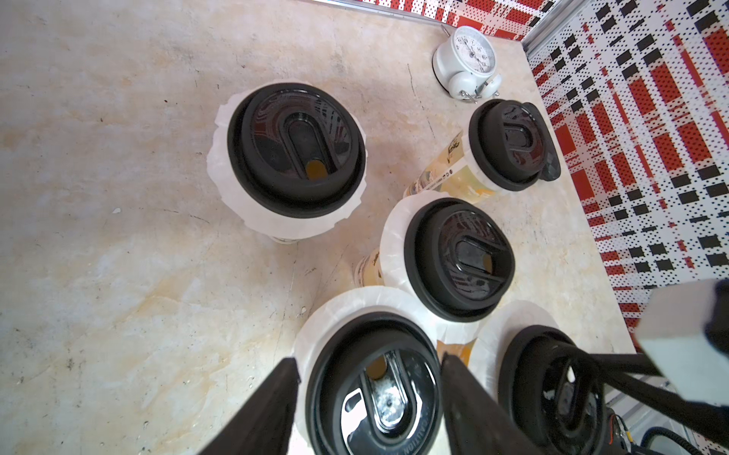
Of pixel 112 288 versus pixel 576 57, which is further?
pixel 576 57

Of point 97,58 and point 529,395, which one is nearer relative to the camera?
point 529,395

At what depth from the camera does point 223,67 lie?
35.1 centimetres

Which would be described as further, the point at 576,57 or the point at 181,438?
the point at 576,57

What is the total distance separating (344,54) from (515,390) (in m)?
0.474

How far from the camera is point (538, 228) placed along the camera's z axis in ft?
1.627

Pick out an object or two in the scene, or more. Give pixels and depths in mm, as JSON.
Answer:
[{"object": "leak-proof paper", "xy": [252, 215], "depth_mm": 160}, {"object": "black lid", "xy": [375, 398], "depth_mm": 141}, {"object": "milk tea cups", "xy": [445, 177], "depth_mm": 290}, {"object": "white alarm clock", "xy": [469, 59], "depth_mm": 475}, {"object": "mottled beige tabletop", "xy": [119, 236], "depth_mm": 266}]

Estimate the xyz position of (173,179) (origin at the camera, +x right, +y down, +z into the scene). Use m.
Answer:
(-0.225, -0.049, 0.297)

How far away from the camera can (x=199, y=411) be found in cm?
25.5

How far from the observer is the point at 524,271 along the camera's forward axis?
0.455 m

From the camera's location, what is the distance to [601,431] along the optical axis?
171 mm

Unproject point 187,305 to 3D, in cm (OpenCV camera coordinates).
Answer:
(-19.3, 8.1, 27.3)

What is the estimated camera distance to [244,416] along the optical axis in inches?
2.61

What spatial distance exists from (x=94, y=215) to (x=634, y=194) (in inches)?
35.32

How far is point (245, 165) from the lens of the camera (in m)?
0.156

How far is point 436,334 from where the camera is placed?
18.3 centimetres

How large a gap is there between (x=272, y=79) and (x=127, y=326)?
1.086ft

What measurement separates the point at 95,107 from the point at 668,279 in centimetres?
96.2
